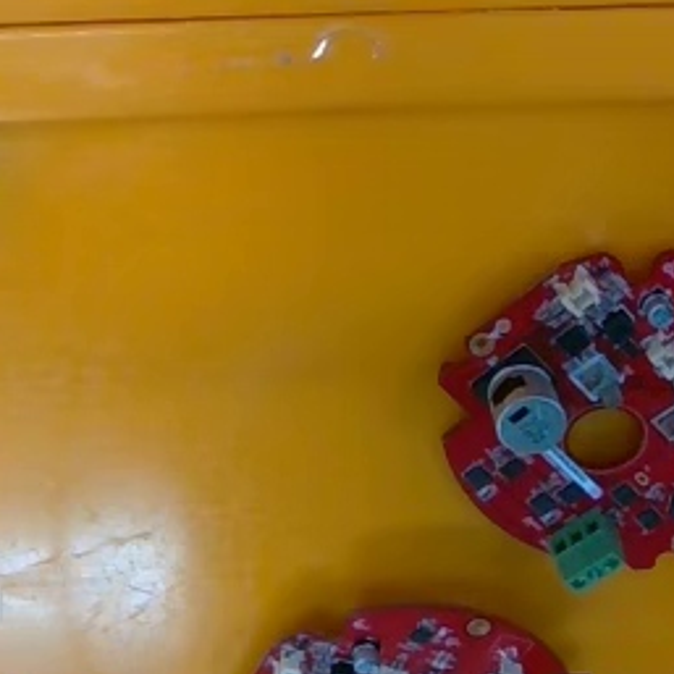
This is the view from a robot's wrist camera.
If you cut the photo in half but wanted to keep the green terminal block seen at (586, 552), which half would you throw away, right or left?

left

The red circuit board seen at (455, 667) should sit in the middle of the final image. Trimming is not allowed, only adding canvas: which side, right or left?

right

